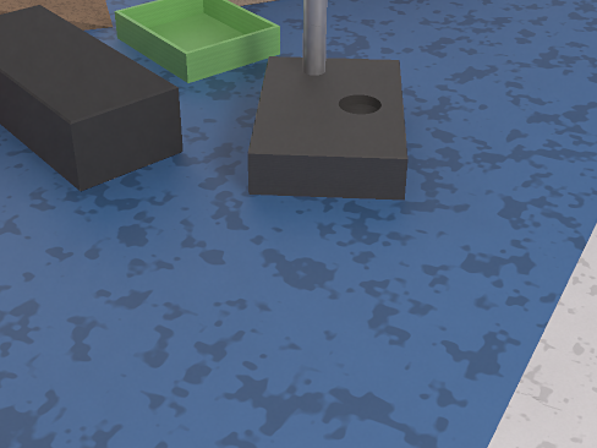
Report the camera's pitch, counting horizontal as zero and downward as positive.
35°
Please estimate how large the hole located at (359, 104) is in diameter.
19 millimeters
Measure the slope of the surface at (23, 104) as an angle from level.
90°
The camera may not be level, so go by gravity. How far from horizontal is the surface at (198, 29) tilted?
0°
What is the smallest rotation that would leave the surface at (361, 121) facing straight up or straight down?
0°
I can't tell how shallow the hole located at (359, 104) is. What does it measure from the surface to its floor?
4 millimeters
